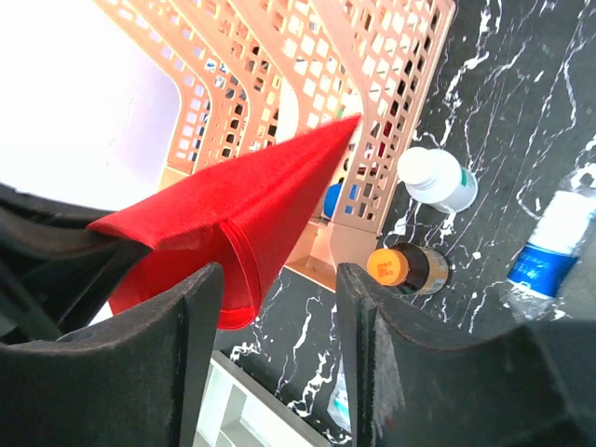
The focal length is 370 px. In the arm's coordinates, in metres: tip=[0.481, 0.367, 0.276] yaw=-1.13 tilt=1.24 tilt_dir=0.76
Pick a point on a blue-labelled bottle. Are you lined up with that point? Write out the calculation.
Blue-labelled bottle: pixel (549, 255)
Where the gripper would land if lowered straight down: (467, 293)
Error right in the image: about 0.070 m
Error up in the image: about 0.024 m
Image right, in the arm's axes = (cos(yaw), sin(yaw)) = (cos(-1.13), sin(-1.13)) = (0.427, -0.904)
Image up, in the arm's axes = (-sin(yaw), cos(yaw)) = (0.904, 0.427)
Move = error right * image right + error up * image up = 0.070 * (0.427, -0.904) + 0.024 * (0.904, 0.427) = (0.052, -0.053) m
Target = tip + move = (0.481, 0.367) + (0.052, -0.053) = (0.533, 0.314) m
Length of the move = sqrt(0.052^2 + (-0.053)^2) = 0.074 m
Lined up (within 0.02 m)? 0.074 >= 0.02, so no
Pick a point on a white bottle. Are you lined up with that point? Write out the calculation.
White bottle: pixel (433, 176)
Where the gripper would land if lowered straight down: (467, 293)
Error right in the image: about 0.011 m (measured parallel to the ground, though from here the point appears left of the landing spot)
Error up in the image: about 0.082 m
Image right, in the arm's axes = (cos(yaw), sin(yaw)) = (cos(-1.13), sin(-1.13)) = (0.427, -0.904)
Image up, in the arm's axes = (-sin(yaw), cos(yaw)) = (0.904, 0.427)
Move = error right * image right + error up * image up = 0.011 * (0.427, -0.904) + 0.082 * (0.904, 0.427) = (0.079, 0.025) m
Target = tip + move = (0.481, 0.367) + (0.079, 0.025) = (0.560, 0.392) m
Length of the move = sqrt(0.079^2 + 0.025^2) = 0.083 m
Lined up (within 0.02 m)? 0.083 >= 0.02, so no
